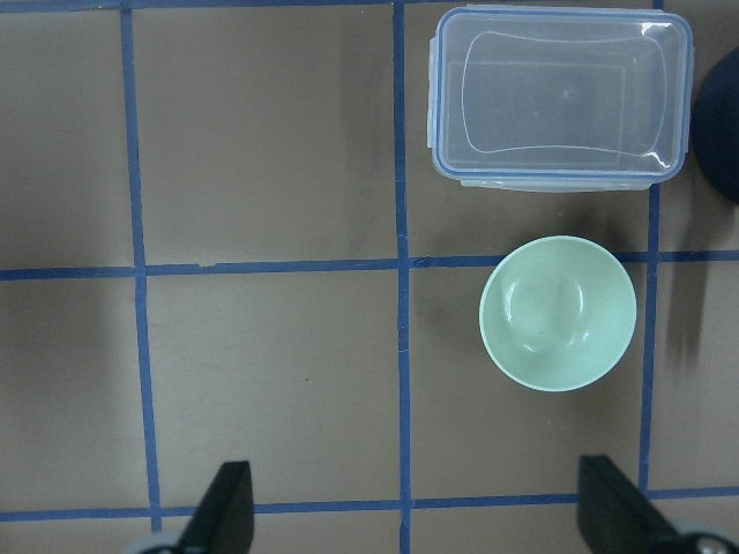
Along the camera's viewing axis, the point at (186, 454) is 51.8 centimetres out.
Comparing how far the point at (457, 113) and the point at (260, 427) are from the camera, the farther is the point at (260, 427).
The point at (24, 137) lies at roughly 48.3 centimetres from the camera.
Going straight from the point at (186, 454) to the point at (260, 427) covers 7.7 centimetres.
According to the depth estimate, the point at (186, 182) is 49.0 centimetres from the camera.
